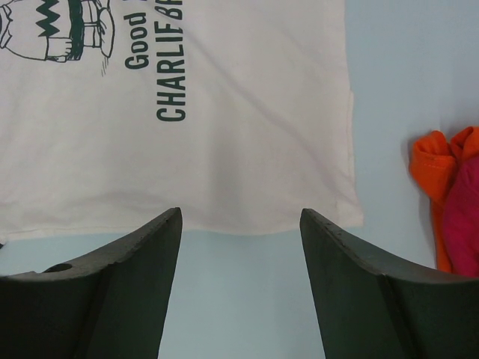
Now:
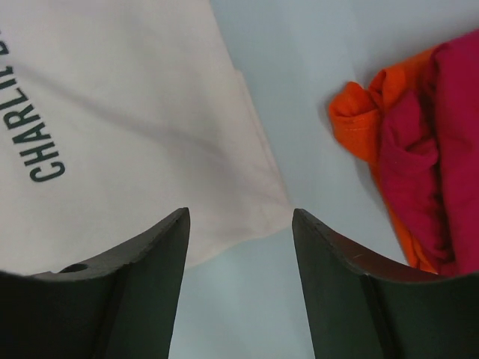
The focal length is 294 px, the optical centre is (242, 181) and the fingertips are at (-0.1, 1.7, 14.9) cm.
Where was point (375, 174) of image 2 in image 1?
[435, 213]
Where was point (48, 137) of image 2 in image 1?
[183, 88]
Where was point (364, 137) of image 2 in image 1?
[439, 176]
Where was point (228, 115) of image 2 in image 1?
[331, 121]
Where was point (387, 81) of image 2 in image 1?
[471, 137]
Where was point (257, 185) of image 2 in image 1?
[336, 185]
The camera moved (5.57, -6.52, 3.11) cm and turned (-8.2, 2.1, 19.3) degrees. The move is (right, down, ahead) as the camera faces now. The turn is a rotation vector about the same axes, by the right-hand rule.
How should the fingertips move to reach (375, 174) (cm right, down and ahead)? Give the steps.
In image 1: (435, 213)
Lens distortion: small
Corrected for the turn = (435, 213) rotated by (8.2, -2.1, -19.3) degrees = (415, 108)
Disparity in y = 108 - 174 = -66 px
Pixels from centre = 108 - 181 = -73 px
Depth = (focal length · move down - pixels from centre · move ahead) / disparity = (294 · (-6.52) - (-73) · 3.11) / (-66) = (-1916.88 - (-227.03)) / (-66) = -1689.85 / (-66) = 25.6 cm
Right of the camera = (x - centre x) · depth / focal length = (375 - 242) · 25.6 / 294 = 11.6 cm
Down from the camera = (y - centre y) · depth / focal length = (174 - 181) · 25.6 / 294 = -0.6 cm
From the fingertips = (right, down, depth) - fingertips = (11.6, -0.6, 25.6) - (-0.1, 1.7, 14.9) = (11.7, -2.3, 10.7) cm
Between the fingers? no
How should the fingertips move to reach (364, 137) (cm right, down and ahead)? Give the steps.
In image 1: (439, 176)
Lens distortion: small
Corrected for the turn = (439, 176) rotated by (8.2, -2.1, -19.3) degrees = (410, 71)
Disparity in y = 71 - 137 = -66 px
Pixels from centre = 71 - 181 = -110 px
Depth = (focal length · move down - pixels from centre · move ahead) / disparity = (294 · (-6.52) - (-110) · 3.11) / (-66) = (-1916.88 - (-342.1)) / (-66) = -1574.78 / (-66) = 23.9 cm
Right of the camera = (x - centre x) · depth / focal length = (364 - 242) · 23.9 / 294 = 9.9 cm
Down from the camera = (y - centre y) · depth / focal length = (137 - 181) · 23.9 / 294 = -3.6 cm
From the fingertips = (right, down, depth) - fingertips = (9.9, -3.6, 23.9) - (-0.1, 1.7, 14.9) = (10.0, -5.3, 9.0) cm
Between the fingers? no
